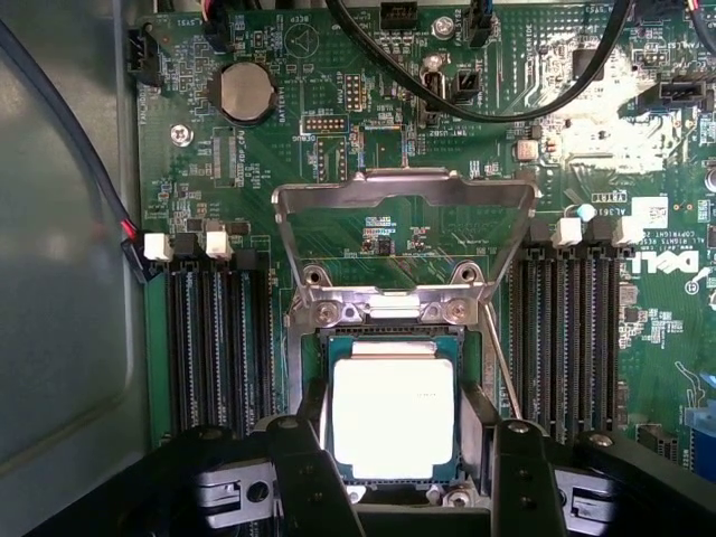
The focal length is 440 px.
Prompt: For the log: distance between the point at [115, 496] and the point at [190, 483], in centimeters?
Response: From the point at [115, 496] to the point at [190, 483] it is 1.4 cm.

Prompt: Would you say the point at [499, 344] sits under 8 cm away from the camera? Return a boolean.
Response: False

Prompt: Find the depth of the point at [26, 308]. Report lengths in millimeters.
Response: The camera is separated from the point at [26, 308] by 109 mm.

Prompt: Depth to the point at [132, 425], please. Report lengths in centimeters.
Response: The depth of the point at [132, 425] is 15.7 cm.

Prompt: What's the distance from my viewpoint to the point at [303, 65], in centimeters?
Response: The camera sees the point at [303, 65] at a depth of 15.8 cm.

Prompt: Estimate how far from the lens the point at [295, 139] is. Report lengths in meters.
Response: The z-distance from the camera to the point at [295, 139] is 0.159 m.

